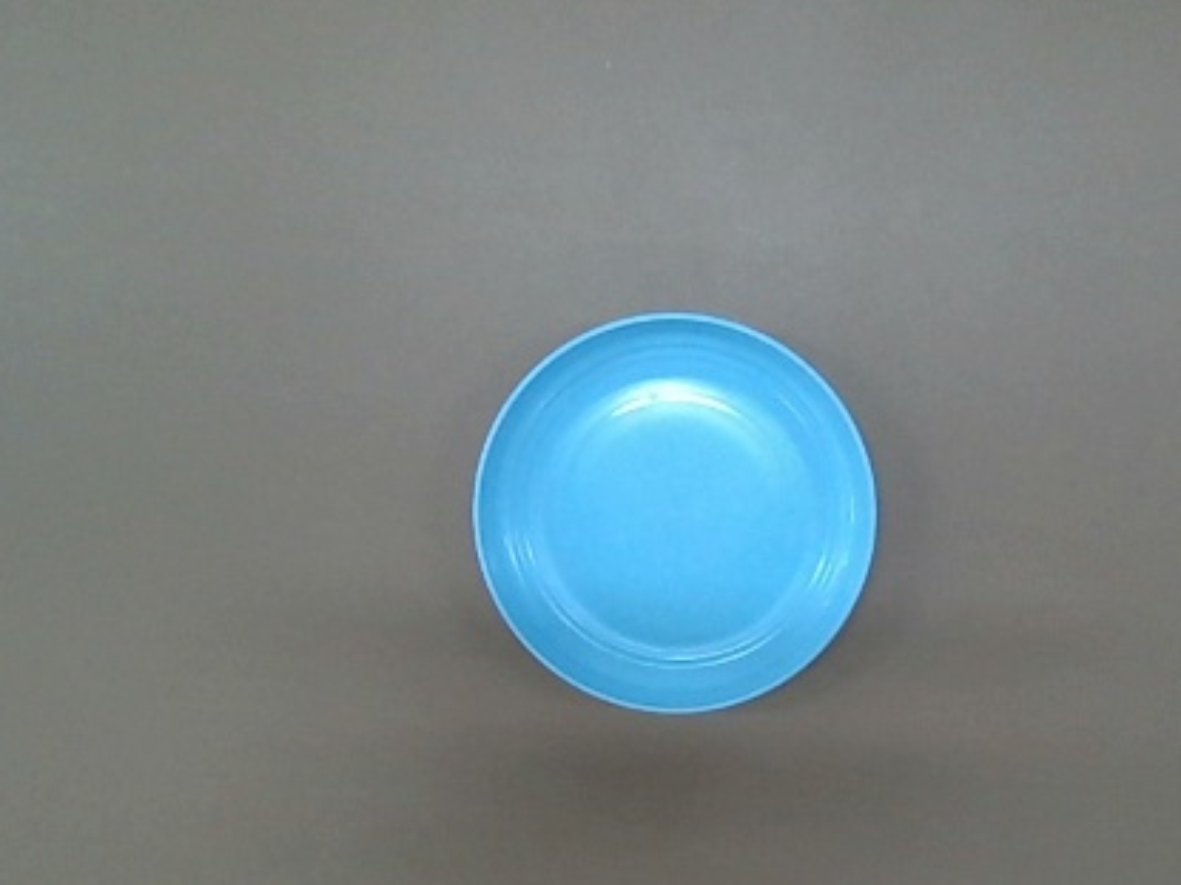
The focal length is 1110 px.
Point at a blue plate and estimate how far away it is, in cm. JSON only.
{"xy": [675, 516], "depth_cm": 56.2}
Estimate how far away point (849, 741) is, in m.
0.578
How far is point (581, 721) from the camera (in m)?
0.581
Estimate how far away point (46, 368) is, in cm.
56.8
